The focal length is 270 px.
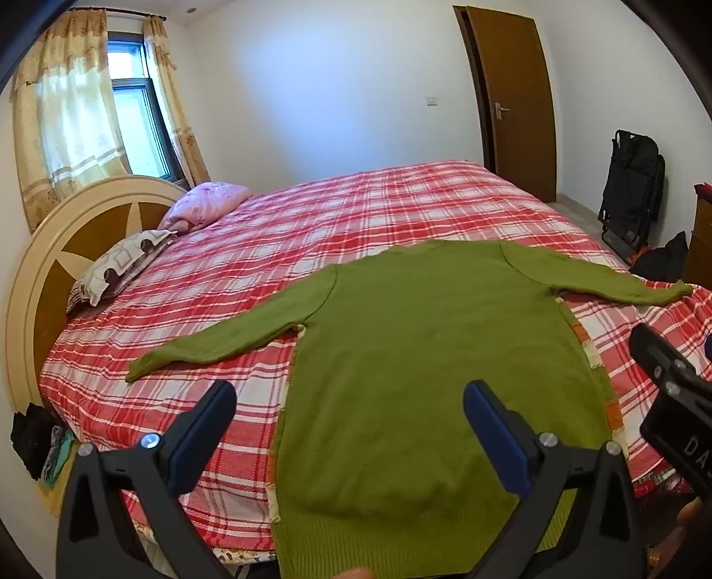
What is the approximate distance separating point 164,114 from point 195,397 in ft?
7.010

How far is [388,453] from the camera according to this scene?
0.236m

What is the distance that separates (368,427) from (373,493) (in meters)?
0.072

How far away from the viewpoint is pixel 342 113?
1897 millimetres

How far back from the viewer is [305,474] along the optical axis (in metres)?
0.231

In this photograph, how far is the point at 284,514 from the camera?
7.93 inches

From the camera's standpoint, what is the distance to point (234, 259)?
0.731 meters

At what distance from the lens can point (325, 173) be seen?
2.214 metres

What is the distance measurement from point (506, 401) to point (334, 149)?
92.93 inches

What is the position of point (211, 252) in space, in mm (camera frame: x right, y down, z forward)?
(-459, -172, 827)

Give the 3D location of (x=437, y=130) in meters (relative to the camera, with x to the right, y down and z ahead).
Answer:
(0.779, -1.505, 1.933)

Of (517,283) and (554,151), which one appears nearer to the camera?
(517,283)

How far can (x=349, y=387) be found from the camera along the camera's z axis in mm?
303

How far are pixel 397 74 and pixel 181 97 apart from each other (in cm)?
181.4

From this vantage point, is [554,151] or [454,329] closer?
[454,329]

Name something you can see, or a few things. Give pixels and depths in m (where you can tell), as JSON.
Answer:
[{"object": "red plaid bedspread", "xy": [275, 241], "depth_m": 0.758}, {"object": "green sweater", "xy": [428, 356], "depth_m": 0.314}, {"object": "headboard", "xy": [66, 250]}]

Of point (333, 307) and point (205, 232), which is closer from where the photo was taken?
point (333, 307)

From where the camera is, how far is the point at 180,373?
0.372 meters
